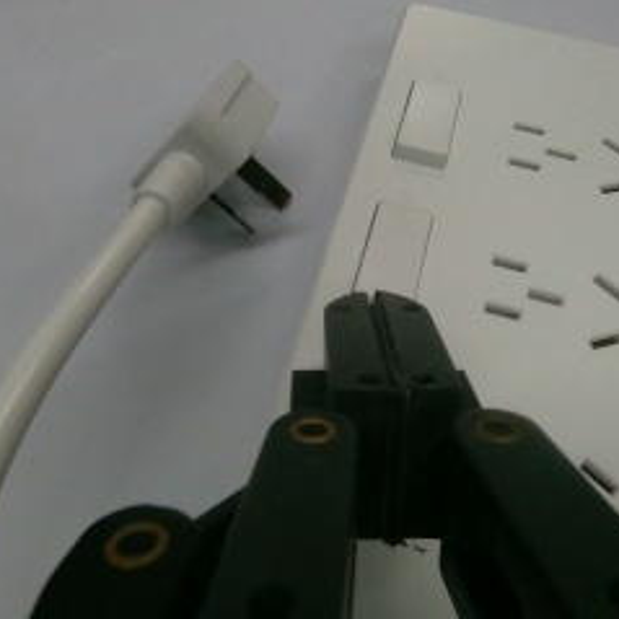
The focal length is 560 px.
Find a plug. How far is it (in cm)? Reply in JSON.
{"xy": [205, 154], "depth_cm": 13.1}
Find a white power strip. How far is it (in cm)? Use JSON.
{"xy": [514, 221], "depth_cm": 13.6}
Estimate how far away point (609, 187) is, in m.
0.142
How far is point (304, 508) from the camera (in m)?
0.058
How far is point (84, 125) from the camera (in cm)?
17.8
